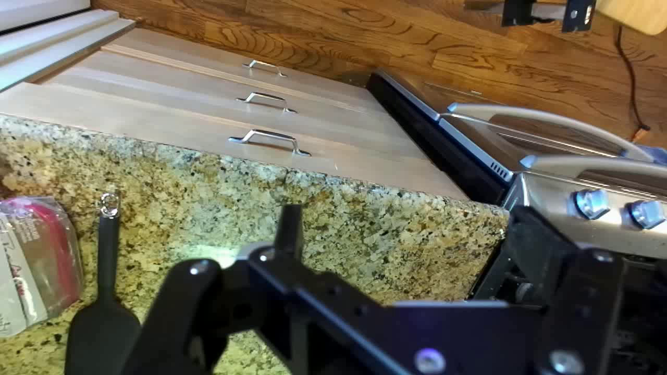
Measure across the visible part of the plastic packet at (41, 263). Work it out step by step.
Real size: about 15.9 cm
Edge pixels: (41, 197), (41, 322)
Size in the image = 322 - 197 = 125 px
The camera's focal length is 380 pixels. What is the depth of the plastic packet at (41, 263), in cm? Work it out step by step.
Distance = focal length * real size / size in the image = 380 * 15.9 / 125 = 48.3 cm
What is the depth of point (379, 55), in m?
1.353
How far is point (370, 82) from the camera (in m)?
1.365
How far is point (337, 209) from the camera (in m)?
0.559
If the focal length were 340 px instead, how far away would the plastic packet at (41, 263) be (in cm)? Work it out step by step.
Distance = focal length * real size / size in the image = 340 * 15.9 / 125 = 43.2 cm
